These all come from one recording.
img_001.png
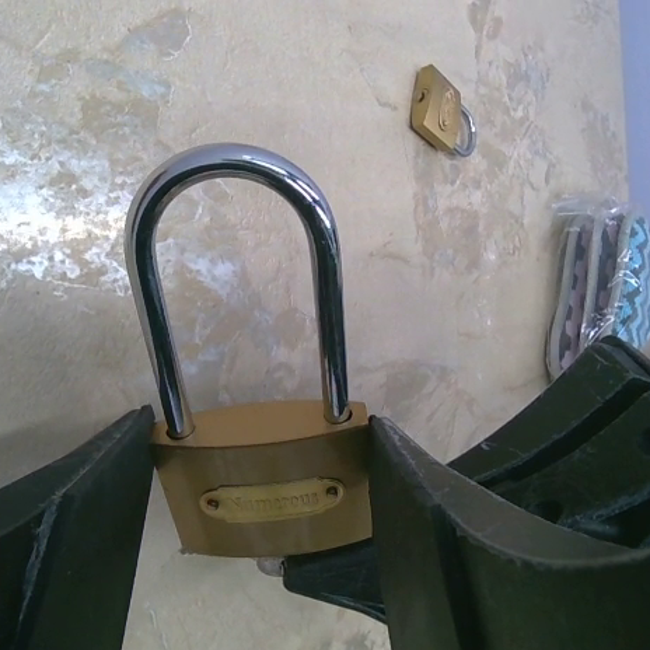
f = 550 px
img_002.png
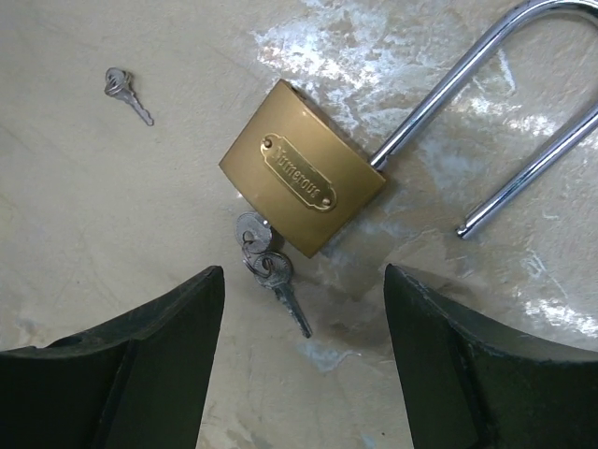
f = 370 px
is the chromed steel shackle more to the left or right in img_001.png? left
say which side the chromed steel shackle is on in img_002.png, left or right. right
